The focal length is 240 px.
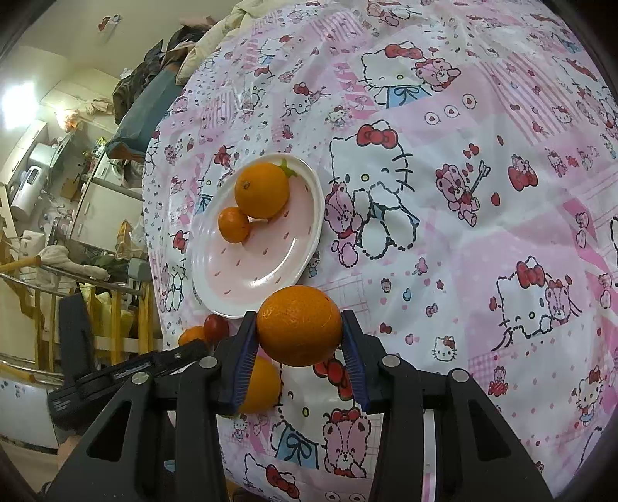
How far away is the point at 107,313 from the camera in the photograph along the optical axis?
1.33m

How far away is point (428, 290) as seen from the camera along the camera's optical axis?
5.86 inches

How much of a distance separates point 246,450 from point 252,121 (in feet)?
1.47

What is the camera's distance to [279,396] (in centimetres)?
20.2

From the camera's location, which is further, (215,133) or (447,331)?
(215,133)

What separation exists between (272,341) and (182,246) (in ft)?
1.02

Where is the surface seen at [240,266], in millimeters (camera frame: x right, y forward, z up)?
(-72, 284, -12)

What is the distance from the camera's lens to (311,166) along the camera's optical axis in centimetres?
24.9

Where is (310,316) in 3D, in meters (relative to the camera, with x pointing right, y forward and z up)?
(0.005, 0.101, -0.026)

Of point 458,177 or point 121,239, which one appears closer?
point 458,177

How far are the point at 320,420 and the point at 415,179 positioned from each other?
216 millimetres

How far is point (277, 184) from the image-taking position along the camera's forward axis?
9.47 inches

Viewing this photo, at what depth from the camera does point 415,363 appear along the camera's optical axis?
0.14m

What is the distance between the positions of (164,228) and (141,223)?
1731 mm

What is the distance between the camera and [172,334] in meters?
0.32

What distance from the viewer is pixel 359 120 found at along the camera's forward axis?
8.47 inches

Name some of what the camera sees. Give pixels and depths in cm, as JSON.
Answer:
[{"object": "pink cartoon-print cloth", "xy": [463, 232], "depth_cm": 15.0}, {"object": "pink plate", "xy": [247, 278], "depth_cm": 27.1}]
